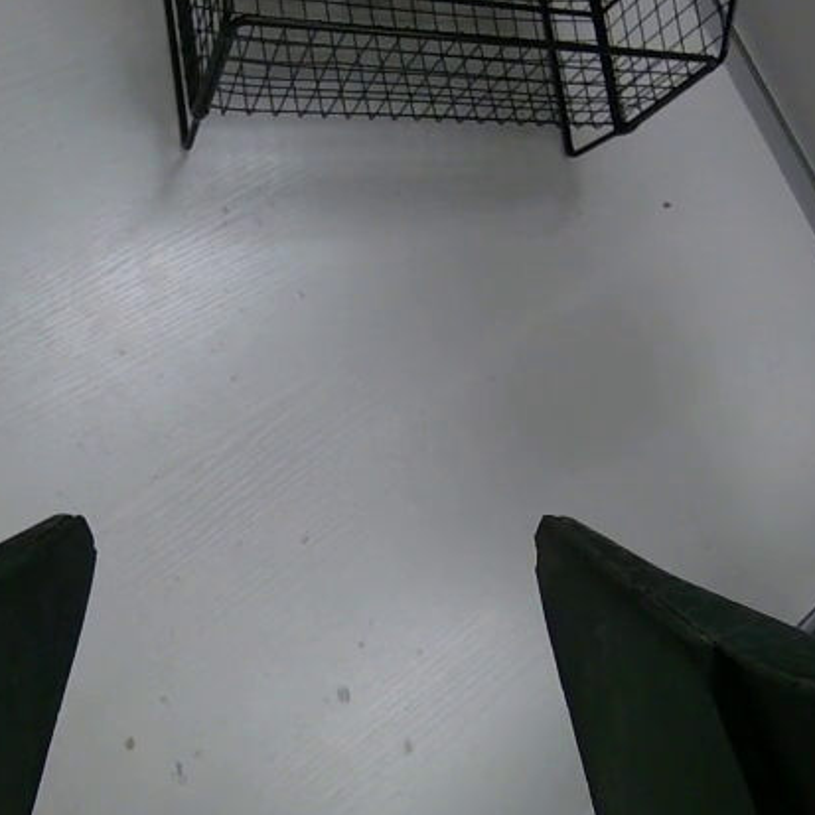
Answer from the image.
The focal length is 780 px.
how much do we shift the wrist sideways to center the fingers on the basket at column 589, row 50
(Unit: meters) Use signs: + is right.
0.14
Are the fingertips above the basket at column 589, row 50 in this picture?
no
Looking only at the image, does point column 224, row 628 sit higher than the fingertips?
no
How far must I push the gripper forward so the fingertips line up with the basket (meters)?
0.36
